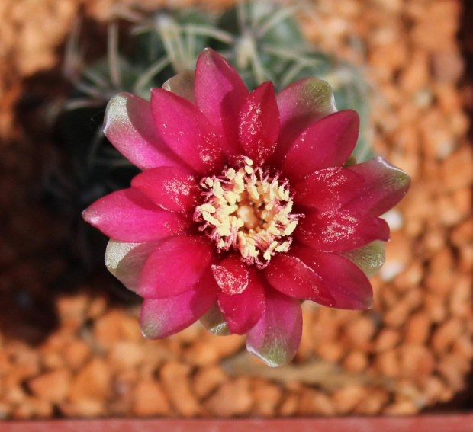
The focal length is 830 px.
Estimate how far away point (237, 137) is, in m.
0.11
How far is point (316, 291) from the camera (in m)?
0.10
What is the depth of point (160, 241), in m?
0.11
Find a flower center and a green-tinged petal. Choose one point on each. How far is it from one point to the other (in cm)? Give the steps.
Flower center: at (247, 212), depth ≈ 12.3 cm
Green-tinged petal: at (301, 110), depth ≈ 10.9 cm
Offset in the image plane ≈ 1.5 cm
Depth offset = 12.3 - 10.9 = 1.4 cm
Total distance = sqrt(offset in the image plane^2 + depth offset^2) = sqrt(1.5^2 + 1.4^2) = 2.1 cm
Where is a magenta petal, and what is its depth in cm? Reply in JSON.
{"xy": [220, 97], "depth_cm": 10.6}
